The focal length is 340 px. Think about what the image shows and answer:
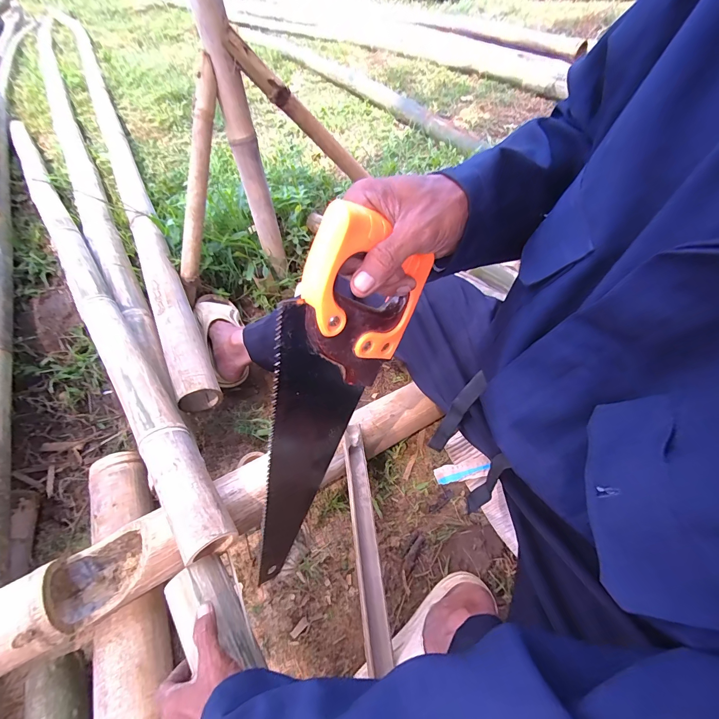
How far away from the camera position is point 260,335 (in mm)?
693

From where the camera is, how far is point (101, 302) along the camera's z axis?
2.175 feet

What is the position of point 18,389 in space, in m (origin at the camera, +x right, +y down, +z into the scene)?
(-0.740, 0.065, 0.731)

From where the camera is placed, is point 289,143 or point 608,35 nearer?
point 608,35

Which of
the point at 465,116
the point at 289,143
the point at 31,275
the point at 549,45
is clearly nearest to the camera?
the point at 31,275

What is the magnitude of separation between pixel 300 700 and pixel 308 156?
56.92 inches

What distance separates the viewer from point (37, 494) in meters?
0.63

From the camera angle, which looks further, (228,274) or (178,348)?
(228,274)

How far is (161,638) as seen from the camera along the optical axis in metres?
0.44

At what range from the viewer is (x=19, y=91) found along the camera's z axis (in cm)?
168.3

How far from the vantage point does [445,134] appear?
1285 mm

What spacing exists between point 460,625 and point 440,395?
287 mm

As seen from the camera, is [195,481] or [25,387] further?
[25,387]

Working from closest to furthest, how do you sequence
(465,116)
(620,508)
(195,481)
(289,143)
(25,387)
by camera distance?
(620,508), (195,481), (25,387), (289,143), (465,116)

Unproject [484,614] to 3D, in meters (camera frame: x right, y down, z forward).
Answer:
(0.154, 0.316, 0.416)

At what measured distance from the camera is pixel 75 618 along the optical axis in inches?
16.64

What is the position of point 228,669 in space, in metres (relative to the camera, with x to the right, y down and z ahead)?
(-0.117, 0.277, 0.301)

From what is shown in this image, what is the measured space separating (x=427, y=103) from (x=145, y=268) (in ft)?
4.79

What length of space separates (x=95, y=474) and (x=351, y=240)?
2.092 ft

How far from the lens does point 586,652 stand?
0.20 m

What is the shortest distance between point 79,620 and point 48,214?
96.4 centimetres

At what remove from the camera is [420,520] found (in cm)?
61.2

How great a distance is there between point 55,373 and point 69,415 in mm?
118
